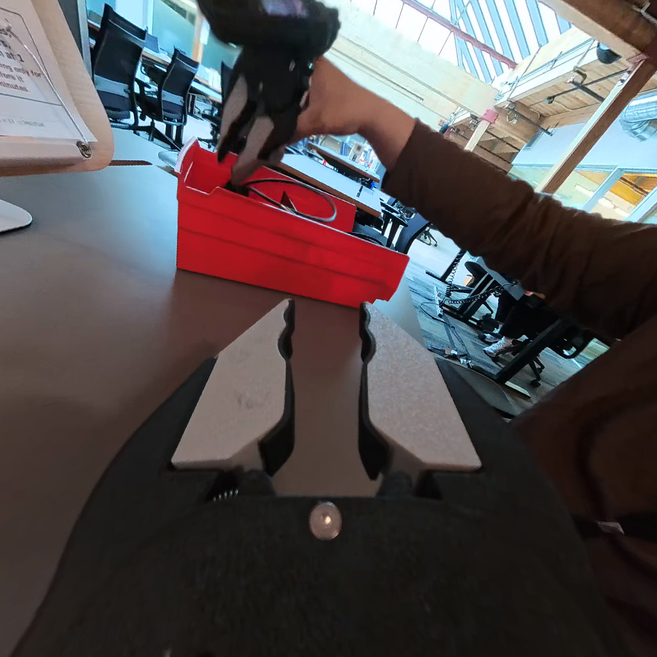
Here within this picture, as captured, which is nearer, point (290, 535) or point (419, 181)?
point (290, 535)

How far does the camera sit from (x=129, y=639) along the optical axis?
0.04 meters

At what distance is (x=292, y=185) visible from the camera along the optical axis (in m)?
0.46

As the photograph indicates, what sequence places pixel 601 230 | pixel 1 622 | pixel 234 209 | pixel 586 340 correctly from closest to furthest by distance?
pixel 1 622
pixel 234 209
pixel 601 230
pixel 586 340

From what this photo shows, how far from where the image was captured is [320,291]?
0.38m

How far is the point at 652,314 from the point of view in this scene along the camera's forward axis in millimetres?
319

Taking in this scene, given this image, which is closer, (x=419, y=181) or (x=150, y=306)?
(x=150, y=306)

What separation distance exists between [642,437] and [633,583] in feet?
0.43

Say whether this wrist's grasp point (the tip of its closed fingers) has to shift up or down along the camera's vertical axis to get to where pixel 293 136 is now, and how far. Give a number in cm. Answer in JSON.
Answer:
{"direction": "up", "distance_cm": 20.2}

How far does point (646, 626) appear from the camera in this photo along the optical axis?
0.727ft

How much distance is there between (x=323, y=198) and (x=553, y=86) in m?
7.05

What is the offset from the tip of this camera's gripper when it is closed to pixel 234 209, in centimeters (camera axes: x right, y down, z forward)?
(-9.2, -10.2, 12.1)

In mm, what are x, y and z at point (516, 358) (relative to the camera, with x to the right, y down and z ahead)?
(1433, 231, 2101)

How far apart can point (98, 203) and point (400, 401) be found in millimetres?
450

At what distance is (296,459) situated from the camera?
19.4 cm

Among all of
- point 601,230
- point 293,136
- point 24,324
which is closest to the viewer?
point 24,324

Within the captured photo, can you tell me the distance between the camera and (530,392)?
233.5cm

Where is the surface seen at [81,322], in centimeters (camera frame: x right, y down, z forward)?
(-18.7, -0.5, 20.8)

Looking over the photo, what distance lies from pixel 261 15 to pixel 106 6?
2566mm

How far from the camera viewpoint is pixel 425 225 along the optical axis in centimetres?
199.0

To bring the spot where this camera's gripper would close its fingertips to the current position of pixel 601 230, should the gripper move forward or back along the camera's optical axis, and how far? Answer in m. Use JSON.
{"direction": "forward", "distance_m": 0.188}

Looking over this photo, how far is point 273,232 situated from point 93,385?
0.680 ft

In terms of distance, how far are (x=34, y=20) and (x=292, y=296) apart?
307 mm

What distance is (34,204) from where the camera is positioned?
0.29 metres

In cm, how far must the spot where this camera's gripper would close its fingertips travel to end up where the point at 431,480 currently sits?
10.6

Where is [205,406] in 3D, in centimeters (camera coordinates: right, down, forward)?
(-3.4, 2.2, 7.6)

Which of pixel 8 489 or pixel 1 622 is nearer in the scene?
pixel 1 622
